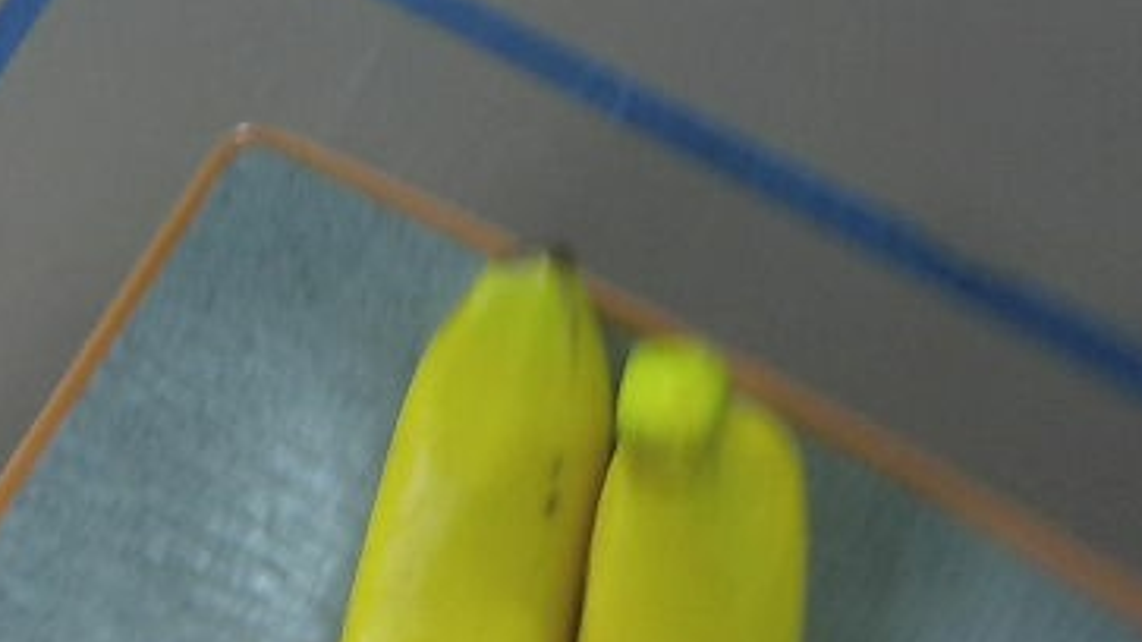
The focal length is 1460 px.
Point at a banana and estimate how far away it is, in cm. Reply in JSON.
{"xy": [460, 608], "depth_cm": 22.9}
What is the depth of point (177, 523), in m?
0.257
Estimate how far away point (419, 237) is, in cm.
26.2
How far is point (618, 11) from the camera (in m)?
0.335
